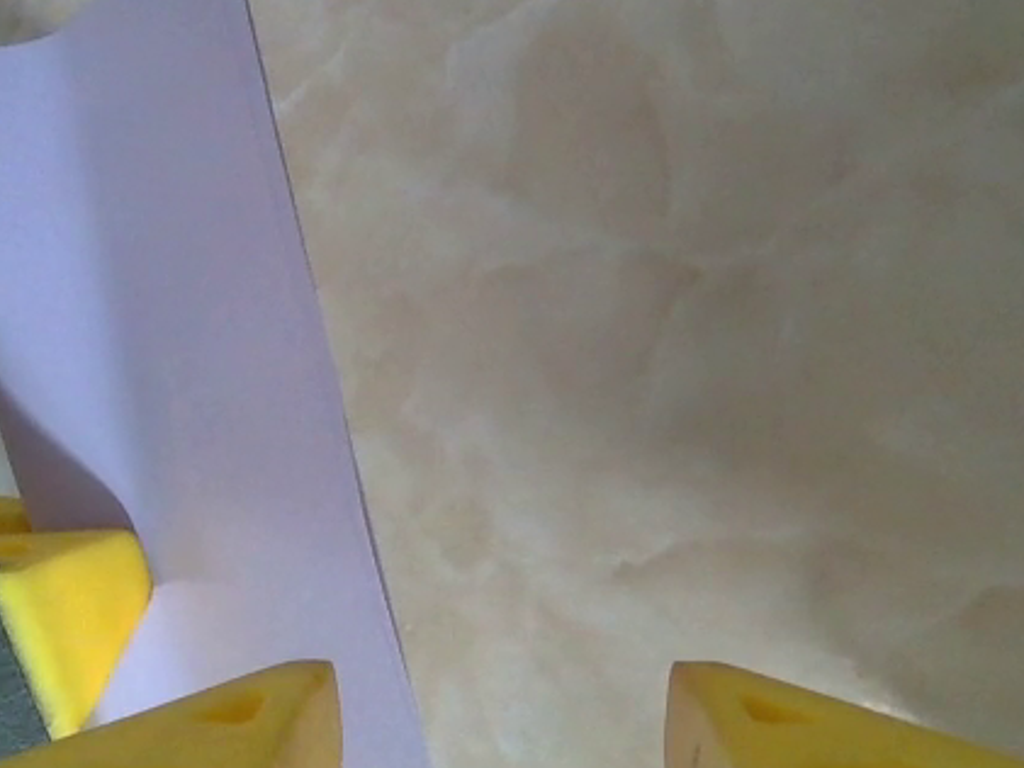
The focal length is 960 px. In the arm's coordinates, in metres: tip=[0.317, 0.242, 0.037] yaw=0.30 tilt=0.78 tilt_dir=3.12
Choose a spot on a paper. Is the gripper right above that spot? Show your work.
Paper: pixel (100, 156)
Where the gripper would land: (661, 607)
Gap right in the picture ~ -0.125 m
Gap up in the picture ~ 0.050 m
Picture right, in the arm's axes = (cos(yaw), sin(yaw)) = (cos(0.30), sin(0.30)) = (0.955, 0.296)
Picture up, in the arm's axes = (-sin(yaw), cos(yaw)) = (-0.296, 0.955)
Move = gap right * picture right + gap up * picture up = -0.125 * (0.955, 0.296) + 0.050 * (-0.296, 0.955) = (-0.134, 0.011) m
New position = tip + move = (0.317, 0.242) + (-0.134, 0.011) = (0.183, 0.253) m
Distance to move = sqrt((-0.134)**2 + 0.011**2) = 0.134 m
Lined up (within 0.02 m)? 0.134 >= 0.02, so no
